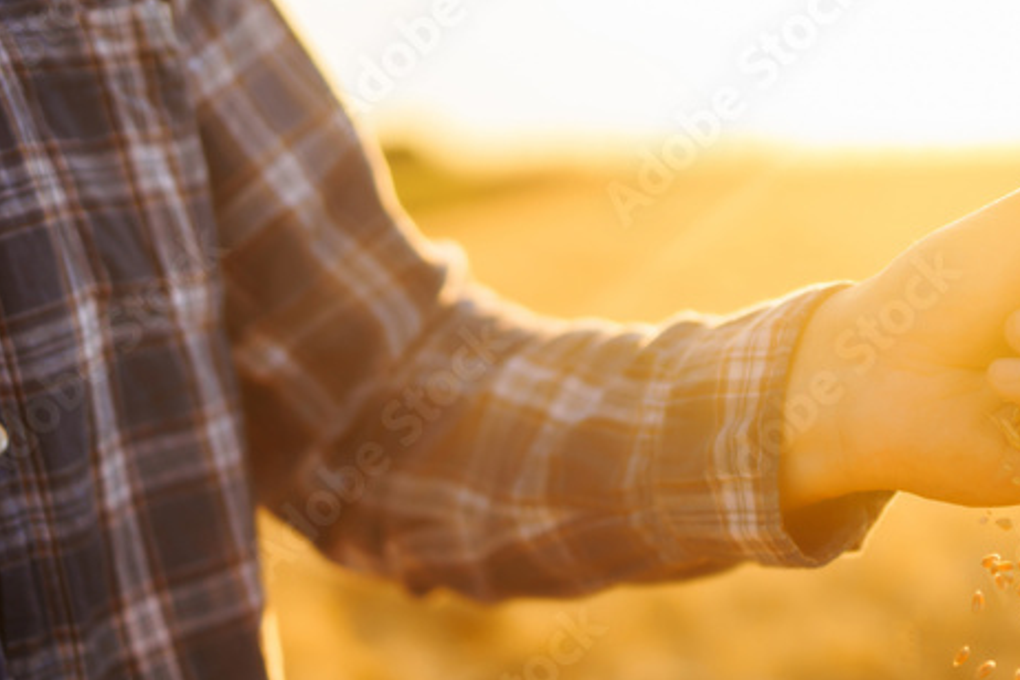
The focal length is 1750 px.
> Straight-line distance, pixel (239, 217) to the shirt cuff near (745, 449)?
A: 5.2 cm
B: 24.6 cm
C: 8.7 cm
D: 14.7 cm
B
> What distance separates the shirt cuff near (745, 449) from the camera?
A: 273.4 cm
B: 136.5 cm
C: 68.2 cm
C
> How far away does pixel (126, 447) sit from the point where this was shot?
A: 68.9 cm
B: 39.7 cm
A
> Check: pixel (215, 1) nearer than 200 cm to camera?
A: No
B: Yes
B
> depth of pixel (239, 217)
A: 75.8 cm
B: 38.9 cm
A
> what is distance of pixel (157, 250) to the camera
A: 113.0 cm
B: 70.2 cm
C: 181.9 cm
B
